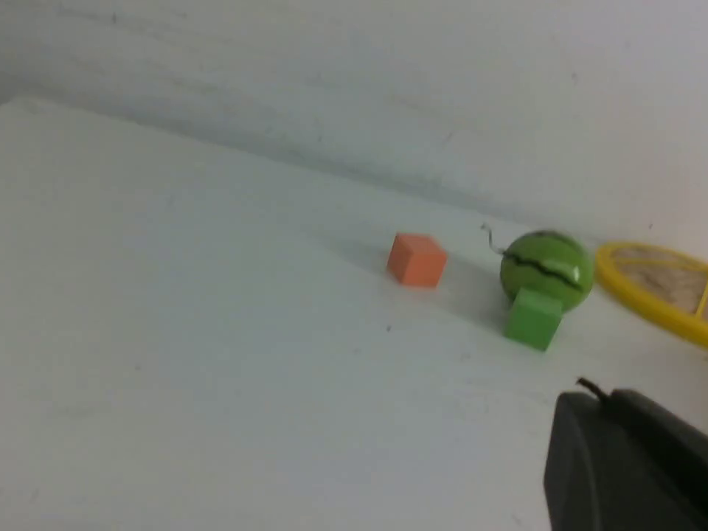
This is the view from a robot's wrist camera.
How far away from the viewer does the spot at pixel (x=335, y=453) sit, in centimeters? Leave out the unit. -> 36.1
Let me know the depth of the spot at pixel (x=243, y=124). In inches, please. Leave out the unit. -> 29.7
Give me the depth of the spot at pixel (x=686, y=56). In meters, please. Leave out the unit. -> 0.709
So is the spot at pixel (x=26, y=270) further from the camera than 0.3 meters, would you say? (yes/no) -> Yes.
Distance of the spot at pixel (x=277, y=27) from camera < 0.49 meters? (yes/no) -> No.
